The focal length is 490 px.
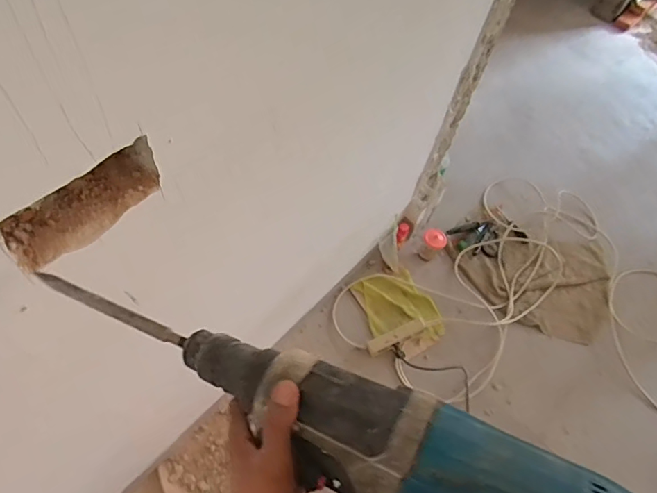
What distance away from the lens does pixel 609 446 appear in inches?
61.93

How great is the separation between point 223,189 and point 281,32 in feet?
1.162

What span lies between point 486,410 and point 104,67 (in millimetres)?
1472

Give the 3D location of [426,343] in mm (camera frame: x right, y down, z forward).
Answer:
(333, 332, 1690)

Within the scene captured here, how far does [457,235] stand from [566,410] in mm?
695

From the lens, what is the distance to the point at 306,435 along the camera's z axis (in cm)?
34.3

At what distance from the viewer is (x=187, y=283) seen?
1.115 metres

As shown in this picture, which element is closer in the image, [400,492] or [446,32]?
[400,492]

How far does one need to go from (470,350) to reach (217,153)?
3.629 feet

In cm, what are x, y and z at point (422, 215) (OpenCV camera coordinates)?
(34.8, -11.5, 184.6)

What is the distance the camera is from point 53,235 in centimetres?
53.4

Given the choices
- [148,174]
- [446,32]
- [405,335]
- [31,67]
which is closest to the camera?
[31,67]

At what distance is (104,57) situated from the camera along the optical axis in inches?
38.15

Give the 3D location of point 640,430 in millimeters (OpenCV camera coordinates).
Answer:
(980, 582, 1601)

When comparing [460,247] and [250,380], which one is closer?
[250,380]

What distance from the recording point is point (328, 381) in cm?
35.6

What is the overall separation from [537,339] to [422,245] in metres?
0.504

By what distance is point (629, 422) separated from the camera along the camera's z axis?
161.4 centimetres

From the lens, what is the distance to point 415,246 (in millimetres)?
1850

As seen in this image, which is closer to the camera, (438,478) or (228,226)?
(438,478)

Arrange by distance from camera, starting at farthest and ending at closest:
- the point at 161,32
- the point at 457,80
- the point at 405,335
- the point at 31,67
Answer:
the point at 405,335 > the point at 457,80 > the point at 161,32 > the point at 31,67

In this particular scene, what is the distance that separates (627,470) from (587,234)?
869 millimetres

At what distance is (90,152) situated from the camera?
18.61 inches
